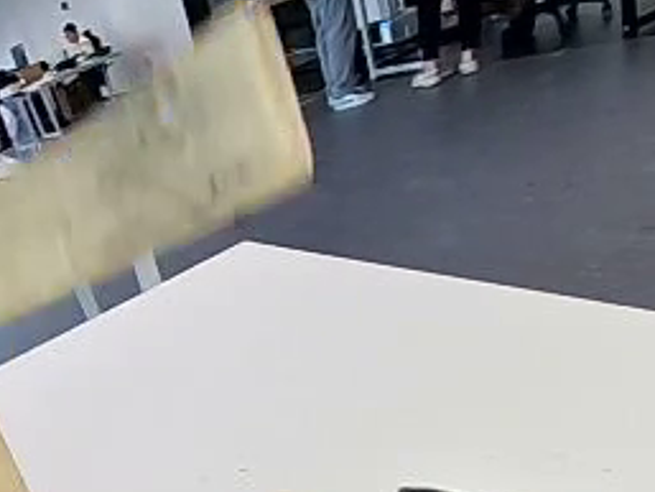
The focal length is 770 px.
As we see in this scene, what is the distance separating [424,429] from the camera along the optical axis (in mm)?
470

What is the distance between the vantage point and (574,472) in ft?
1.32

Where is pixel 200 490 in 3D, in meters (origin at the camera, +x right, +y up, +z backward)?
(-0.079, -0.154, -0.473)

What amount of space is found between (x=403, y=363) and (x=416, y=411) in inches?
2.68

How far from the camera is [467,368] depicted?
525 mm

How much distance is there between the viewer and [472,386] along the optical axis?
19.80 inches

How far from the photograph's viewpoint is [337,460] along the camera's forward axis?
0.47 m

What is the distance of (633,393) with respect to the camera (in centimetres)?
45.3

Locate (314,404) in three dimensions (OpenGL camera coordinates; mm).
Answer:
(-7, -108, -537)

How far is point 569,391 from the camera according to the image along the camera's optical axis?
469 millimetres

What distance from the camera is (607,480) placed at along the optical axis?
1.280 feet

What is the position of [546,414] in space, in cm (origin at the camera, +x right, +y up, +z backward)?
(12.2, -9.6, -45.5)

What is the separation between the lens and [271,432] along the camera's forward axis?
51.7 cm
